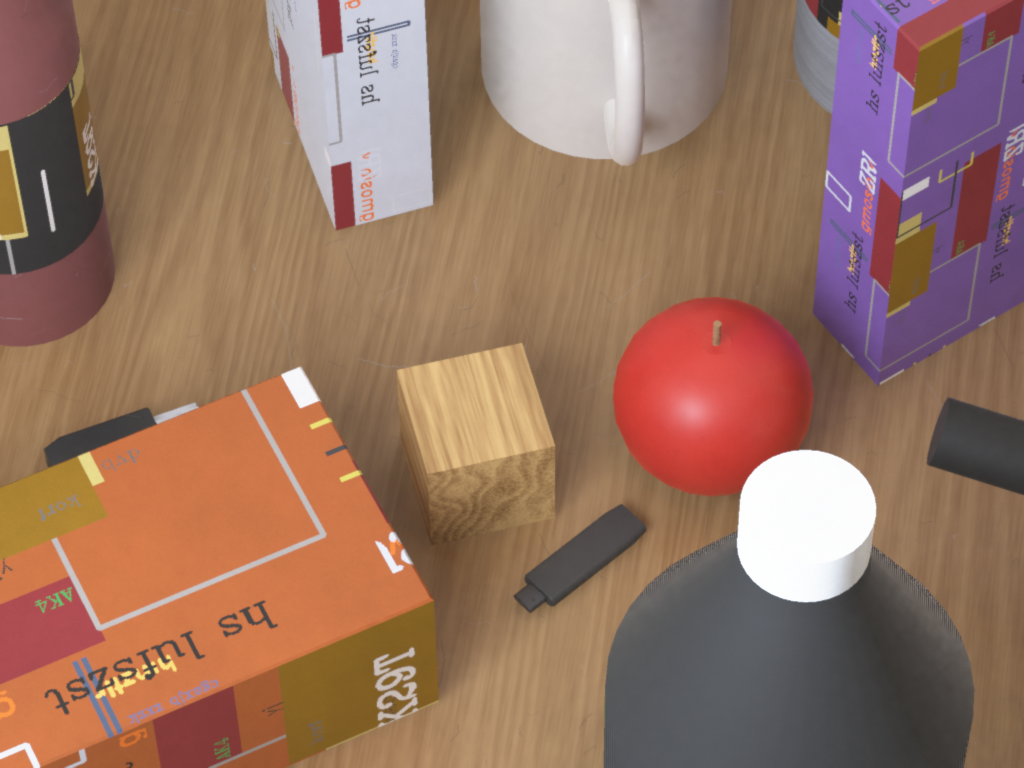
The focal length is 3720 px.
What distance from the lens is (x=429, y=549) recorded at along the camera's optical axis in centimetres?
118.8

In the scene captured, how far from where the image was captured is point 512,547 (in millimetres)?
1188

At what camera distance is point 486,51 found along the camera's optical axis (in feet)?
4.19

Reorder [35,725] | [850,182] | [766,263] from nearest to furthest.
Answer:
[35,725], [850,182], [766,263]

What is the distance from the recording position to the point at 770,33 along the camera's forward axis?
1.31 metres

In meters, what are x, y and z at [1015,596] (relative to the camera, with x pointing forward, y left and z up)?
(1.176, -0.159, -0.067)

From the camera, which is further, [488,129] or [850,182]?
[488,129]

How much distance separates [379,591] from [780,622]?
289 mm

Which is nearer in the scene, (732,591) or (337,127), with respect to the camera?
(732,591)

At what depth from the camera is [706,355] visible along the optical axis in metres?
1.16

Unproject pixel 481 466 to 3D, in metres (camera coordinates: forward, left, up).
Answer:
(1.159, 0.009, -0.026)

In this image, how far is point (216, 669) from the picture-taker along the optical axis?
3.583 feet

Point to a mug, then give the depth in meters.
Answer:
[605, 71], 1.240 meters

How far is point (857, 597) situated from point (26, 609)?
34.8 centimetres

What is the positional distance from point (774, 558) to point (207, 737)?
330mm

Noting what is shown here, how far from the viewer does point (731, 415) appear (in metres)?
1.16

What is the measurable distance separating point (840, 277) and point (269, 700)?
9.50 inches

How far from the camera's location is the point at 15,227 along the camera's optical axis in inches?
46.57
